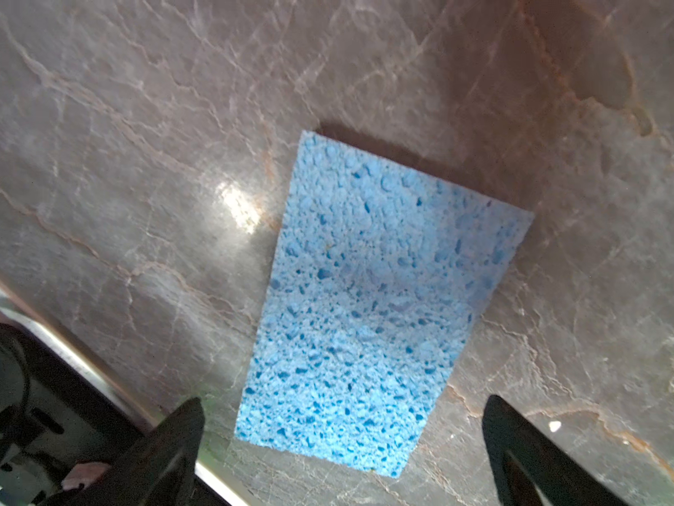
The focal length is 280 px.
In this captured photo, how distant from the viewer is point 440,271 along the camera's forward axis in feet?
0.311

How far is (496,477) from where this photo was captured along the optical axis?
0.088 metres

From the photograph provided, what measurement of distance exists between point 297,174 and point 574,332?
127 millimetres

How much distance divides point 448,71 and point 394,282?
0.065 meters

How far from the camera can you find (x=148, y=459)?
71mm

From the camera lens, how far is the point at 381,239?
92 mm

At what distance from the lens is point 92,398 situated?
14.3 cm

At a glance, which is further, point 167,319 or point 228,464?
point 228,464

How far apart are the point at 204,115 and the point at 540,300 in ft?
0.460

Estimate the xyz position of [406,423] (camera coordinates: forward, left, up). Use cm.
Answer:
(11.7, -2.9, -6.6)

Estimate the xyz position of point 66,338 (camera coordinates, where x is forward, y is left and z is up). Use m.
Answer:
(0.125, 0.117, -0.035)

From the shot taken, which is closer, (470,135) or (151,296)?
(470,135)

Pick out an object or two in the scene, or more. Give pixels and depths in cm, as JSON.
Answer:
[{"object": "light blue sponge", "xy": [372, 302], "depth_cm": 9.9}]

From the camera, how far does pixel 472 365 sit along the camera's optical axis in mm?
124

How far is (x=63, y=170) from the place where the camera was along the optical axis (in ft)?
0.336

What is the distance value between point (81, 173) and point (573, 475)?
0.165 meters

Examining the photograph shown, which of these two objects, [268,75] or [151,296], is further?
[151,296]

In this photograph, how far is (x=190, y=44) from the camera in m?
0.088
